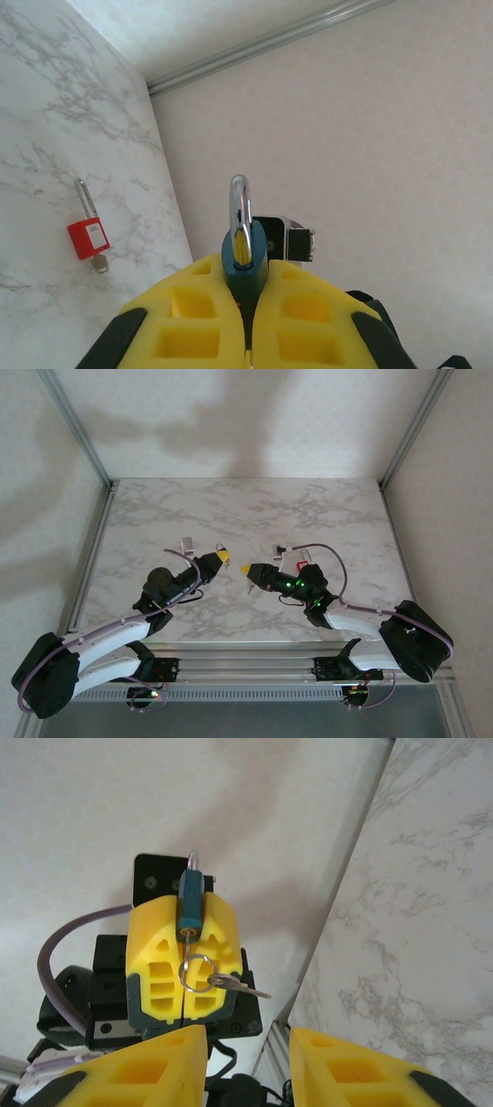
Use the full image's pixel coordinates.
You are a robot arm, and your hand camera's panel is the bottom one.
- fingertips to the spare key near (240, 986) along approach axis: 4.9 cm
- the spare key near (240, 986) lateral displacement: left: 0.4 cm
